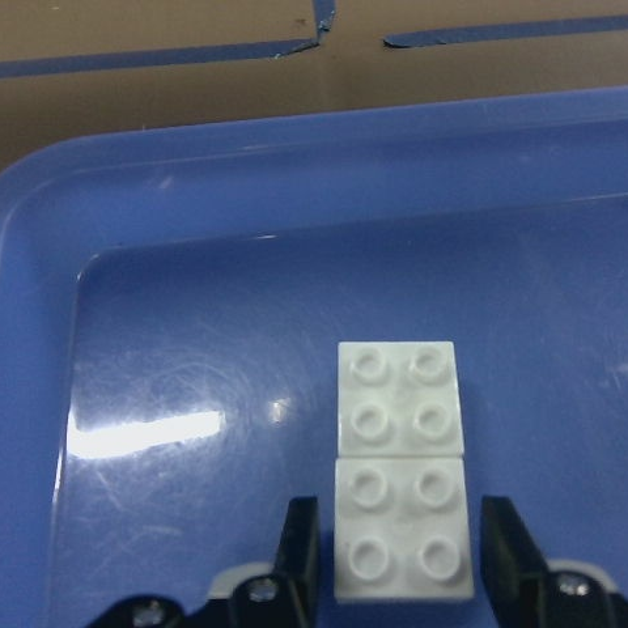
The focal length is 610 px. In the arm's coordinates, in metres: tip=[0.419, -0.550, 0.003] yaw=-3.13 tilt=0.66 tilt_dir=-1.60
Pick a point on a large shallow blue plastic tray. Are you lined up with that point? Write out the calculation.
Large shallow blue plastic tray: at (12, 327)
Where the gripper would land if lowered straight down: (399, 533)
Offset right in the picture ≈ -0.108 m
Offset up in the picture ≈ 0.054 m
Picture right, in the arm's axes = (cos(yaw), sin(yaw)) = (cos(-3.13), sin(-3.13)) = (-1.000, -0.012)
Picture up, in the arm's axes = (-sin(yaw), cos(yaw)) = (0.012, -1.000)
Move = offset right × picture right + offset up × picture up = -0.108 × (-1.000, -0.012) + 0.054 × (0.012, -1.000) = (0.109, -0.053) m
Target = tip + move = (0.419, -0.550) + (0.109, -0.053) = (0.528, -0.603) m
Length of the move = √(0.109² + (-0.053)²) = 0.121 m
Lined up (within 0.02 m)? 0.121 ≥ 0.02, so no
